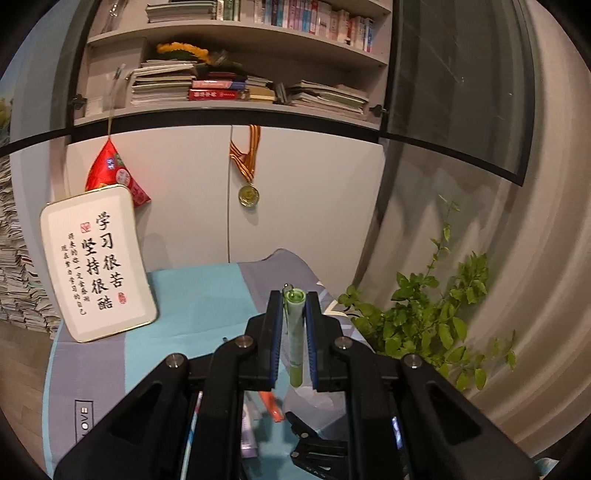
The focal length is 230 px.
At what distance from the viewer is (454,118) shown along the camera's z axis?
1.595 ft

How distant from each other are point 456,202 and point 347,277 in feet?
1.831

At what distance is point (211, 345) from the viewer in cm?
31.2

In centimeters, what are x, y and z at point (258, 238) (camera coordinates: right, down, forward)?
(-12.4, -0.9, 71.7)

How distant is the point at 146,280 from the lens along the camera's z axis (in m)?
0.315

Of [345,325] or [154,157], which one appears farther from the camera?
[154,157]

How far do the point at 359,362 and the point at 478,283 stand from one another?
2.161 feet

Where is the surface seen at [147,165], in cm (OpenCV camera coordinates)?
(-39.3, -19.9, 47.6)

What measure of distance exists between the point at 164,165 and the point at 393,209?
81.5cm

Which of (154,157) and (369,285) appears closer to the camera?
(154,157)

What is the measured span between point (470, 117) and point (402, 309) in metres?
0.584

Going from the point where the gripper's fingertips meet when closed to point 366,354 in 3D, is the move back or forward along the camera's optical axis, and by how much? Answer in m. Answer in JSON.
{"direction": "back", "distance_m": 0.062}

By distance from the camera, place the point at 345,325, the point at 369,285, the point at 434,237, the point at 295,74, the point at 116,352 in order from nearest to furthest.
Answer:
1. the point at 116,352
2. the point at 345,325
3. the point at 434,237
4. the point at 295,74
5. the point at 369,285

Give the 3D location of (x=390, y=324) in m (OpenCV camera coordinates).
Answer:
(0.242, 0.214, 0.521)

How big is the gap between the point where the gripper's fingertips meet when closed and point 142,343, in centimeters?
32.0

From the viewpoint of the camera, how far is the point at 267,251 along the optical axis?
2.468ft

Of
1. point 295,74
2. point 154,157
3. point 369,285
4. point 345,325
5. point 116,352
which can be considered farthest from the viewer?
point 369,285

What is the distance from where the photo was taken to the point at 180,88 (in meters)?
0.460

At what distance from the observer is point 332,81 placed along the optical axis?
78.8 centimetres

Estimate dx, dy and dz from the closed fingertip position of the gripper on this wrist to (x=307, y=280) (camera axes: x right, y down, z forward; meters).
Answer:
(0.024, 0.052, 0.370)

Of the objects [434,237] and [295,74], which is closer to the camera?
[434,237]

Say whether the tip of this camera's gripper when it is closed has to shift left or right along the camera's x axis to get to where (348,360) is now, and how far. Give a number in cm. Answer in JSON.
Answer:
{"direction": "right", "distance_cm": 1.7}

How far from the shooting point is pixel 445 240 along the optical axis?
457 mm

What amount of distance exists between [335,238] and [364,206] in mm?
163

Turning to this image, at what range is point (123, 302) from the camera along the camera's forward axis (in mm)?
285

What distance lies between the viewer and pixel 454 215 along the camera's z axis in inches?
22.87

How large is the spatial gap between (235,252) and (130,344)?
0.469m
